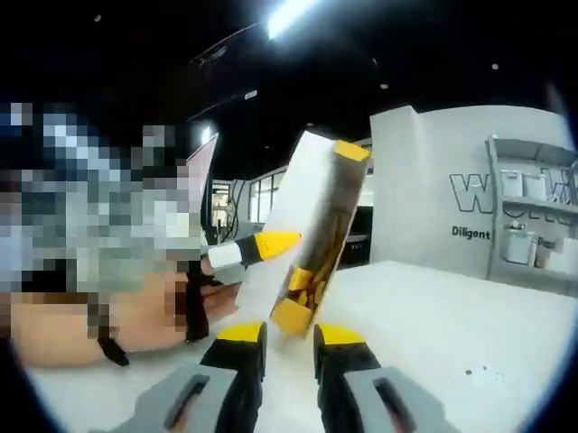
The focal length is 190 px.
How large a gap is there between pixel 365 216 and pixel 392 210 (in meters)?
0.71

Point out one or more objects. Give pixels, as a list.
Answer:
- white table (452, 316)

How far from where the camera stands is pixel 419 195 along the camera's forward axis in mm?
1842

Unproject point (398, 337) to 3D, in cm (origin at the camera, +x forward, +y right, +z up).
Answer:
(22.8, 16.5, -16.1)

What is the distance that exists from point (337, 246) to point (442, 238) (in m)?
2.23

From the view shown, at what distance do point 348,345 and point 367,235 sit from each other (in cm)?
272.0

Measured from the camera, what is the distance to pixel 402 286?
1.498 ft

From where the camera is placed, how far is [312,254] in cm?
20.1

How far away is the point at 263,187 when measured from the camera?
532.8 centimetres

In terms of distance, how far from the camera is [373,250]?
2.35 metres

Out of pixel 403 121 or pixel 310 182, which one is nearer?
pixel 310 182

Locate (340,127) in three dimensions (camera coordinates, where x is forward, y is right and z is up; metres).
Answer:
(2.881, 0.845, 1.847)

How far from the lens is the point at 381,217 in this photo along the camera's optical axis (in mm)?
2249

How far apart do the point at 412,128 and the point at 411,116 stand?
18.3 cm

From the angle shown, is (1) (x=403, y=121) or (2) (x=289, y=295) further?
(1) (x=403, y=121)

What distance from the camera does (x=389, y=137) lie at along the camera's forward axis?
2050 mm

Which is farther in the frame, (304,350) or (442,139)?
(442,139)

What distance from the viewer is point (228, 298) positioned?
0.646 ft
